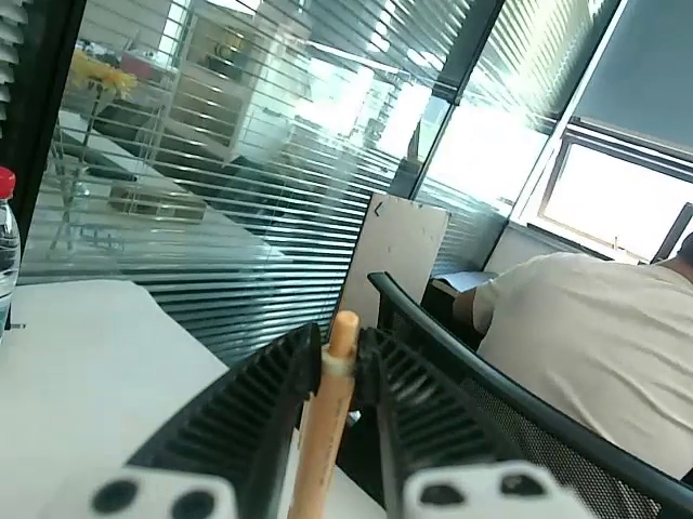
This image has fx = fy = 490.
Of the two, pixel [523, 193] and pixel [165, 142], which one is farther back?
Pixel [523, 193].
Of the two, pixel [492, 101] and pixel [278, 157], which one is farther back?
Pixel [492, 101].
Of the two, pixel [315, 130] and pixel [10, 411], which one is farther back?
Pixel [315, 130].
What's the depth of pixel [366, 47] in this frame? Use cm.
97.0 centimeters.
